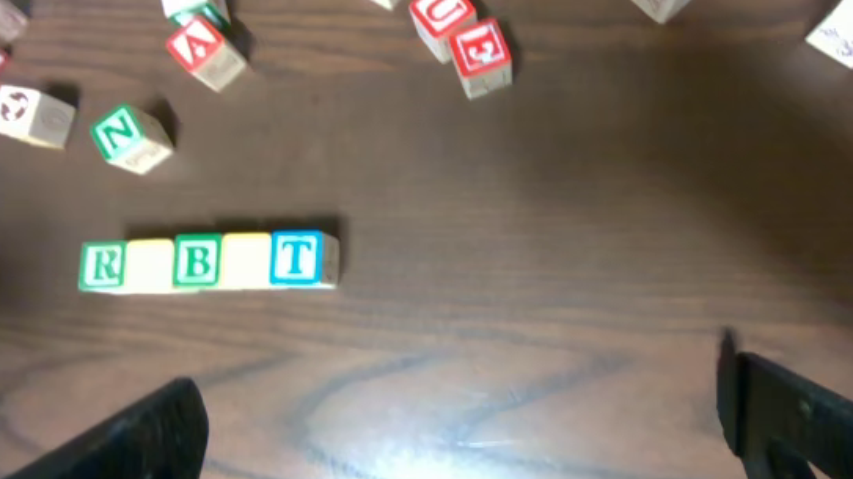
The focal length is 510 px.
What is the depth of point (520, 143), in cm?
31.0
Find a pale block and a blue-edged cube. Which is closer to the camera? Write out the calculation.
Pale block: pixel (29, 117), depth: about 32.4 cm
Blue-edged cube: pixel (305, 250), depth: about 28.4 cm
Compare the depths: 28.4 < 32.4
Closer: blue-edged cube
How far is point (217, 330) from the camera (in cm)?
31.5
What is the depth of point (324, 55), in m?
0.337
